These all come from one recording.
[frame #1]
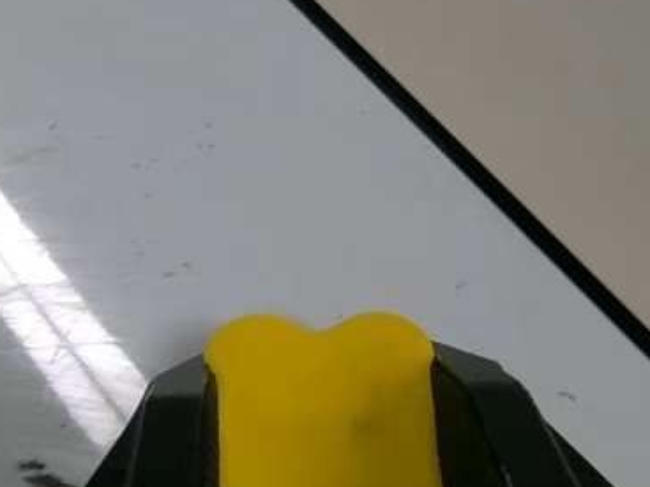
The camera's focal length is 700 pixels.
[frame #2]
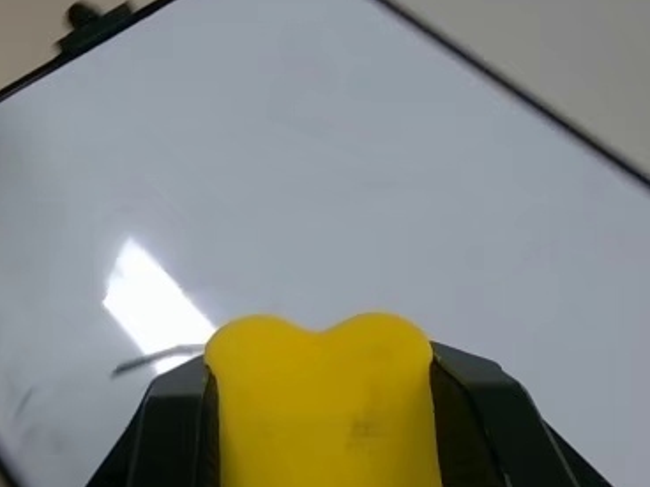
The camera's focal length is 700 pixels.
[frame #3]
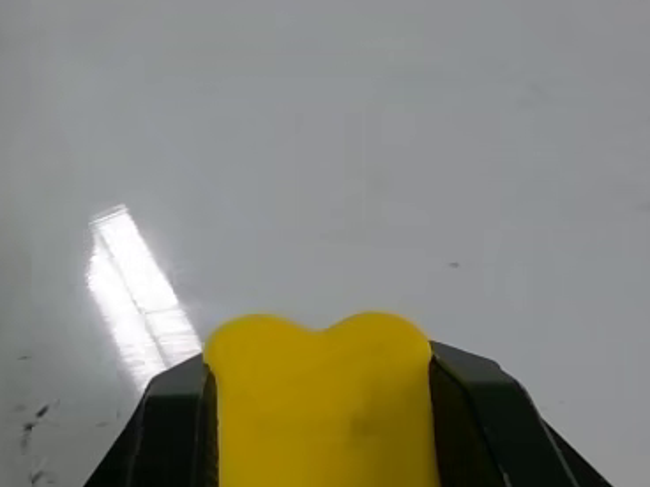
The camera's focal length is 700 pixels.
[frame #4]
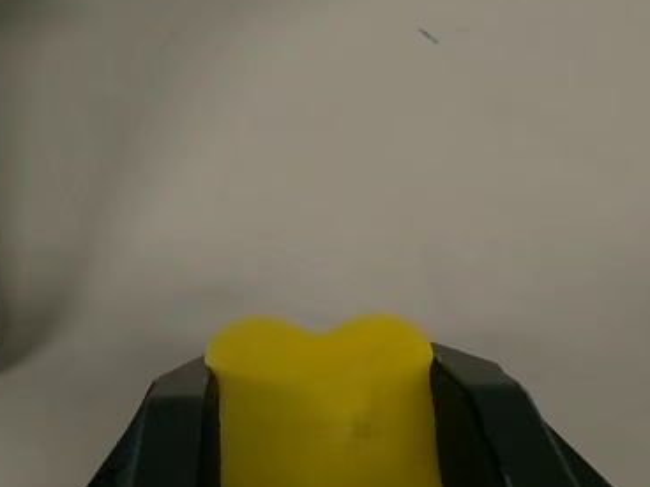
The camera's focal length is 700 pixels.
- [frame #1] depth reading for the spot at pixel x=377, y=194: 13.5cm
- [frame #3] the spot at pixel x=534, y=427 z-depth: 7.7cm
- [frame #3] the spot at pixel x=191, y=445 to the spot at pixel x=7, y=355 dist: 6.1cm
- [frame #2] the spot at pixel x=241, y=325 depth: 10.1cm
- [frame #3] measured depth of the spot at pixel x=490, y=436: 7.4cm
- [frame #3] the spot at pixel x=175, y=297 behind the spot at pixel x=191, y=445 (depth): 5.5cm
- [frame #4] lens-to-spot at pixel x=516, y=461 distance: 6.8cm
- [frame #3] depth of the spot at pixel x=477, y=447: 7.4cm
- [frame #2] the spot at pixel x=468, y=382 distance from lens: 8.4cm
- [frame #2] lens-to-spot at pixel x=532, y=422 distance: 7.6cm
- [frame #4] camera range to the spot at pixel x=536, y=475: 6.6cm
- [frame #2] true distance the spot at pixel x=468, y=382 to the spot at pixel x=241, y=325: 3.5cm
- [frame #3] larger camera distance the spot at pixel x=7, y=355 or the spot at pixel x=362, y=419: the spot at pixel x=7, y=355
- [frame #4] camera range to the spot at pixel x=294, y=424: 8.6cm
